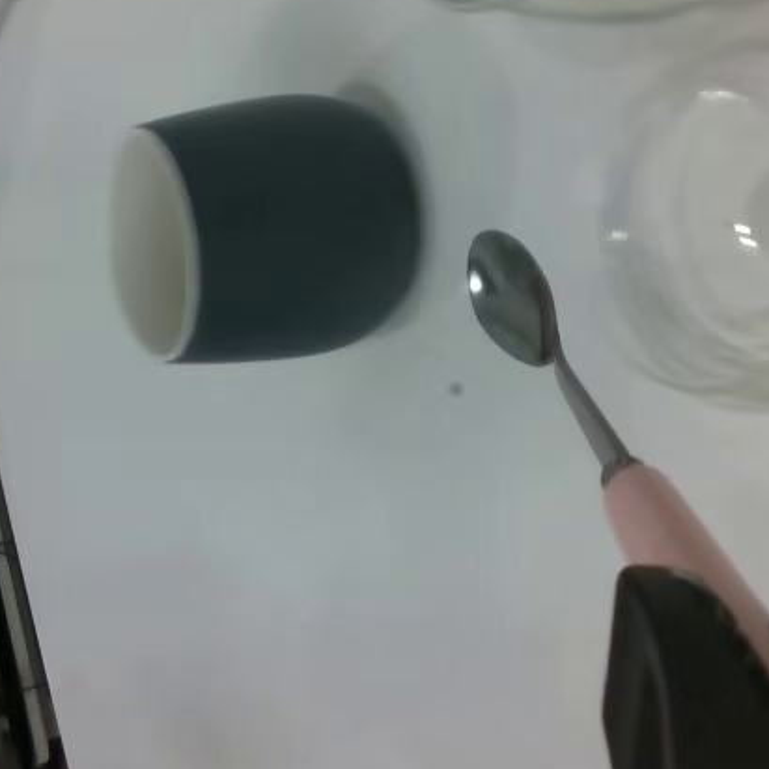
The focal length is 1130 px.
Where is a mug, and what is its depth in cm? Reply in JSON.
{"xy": [265, 217], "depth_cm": 36.1}
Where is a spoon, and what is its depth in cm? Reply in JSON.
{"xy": [659, 531], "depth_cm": 13.1}
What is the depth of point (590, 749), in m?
0.364
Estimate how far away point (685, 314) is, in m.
0.300
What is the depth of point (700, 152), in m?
0.288
